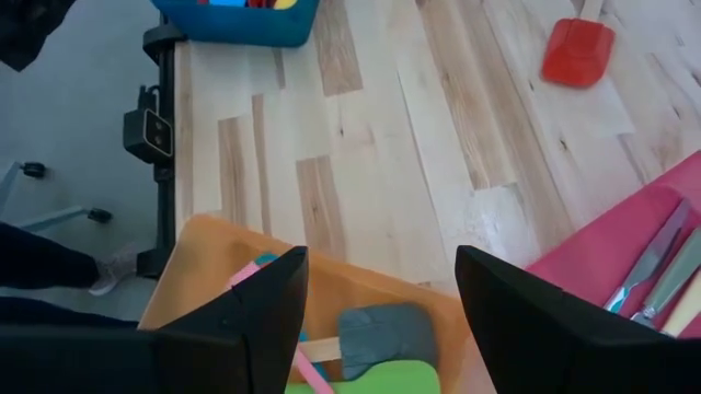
Operator: For someone facing the camera, would it be right to tell them the green utensil located at column 408, row 377 is on their right compared to the orange utensil located at column 581, row 44?
Robot: Yes.
Operator: If the photo were cut along a vertical line running between the green utensil located at column 408, row 377 and the orange utensil located at column 581, row 44, which piece would hold the green utensil located at column 408, row 377, the right or left one?
Robot: Left.
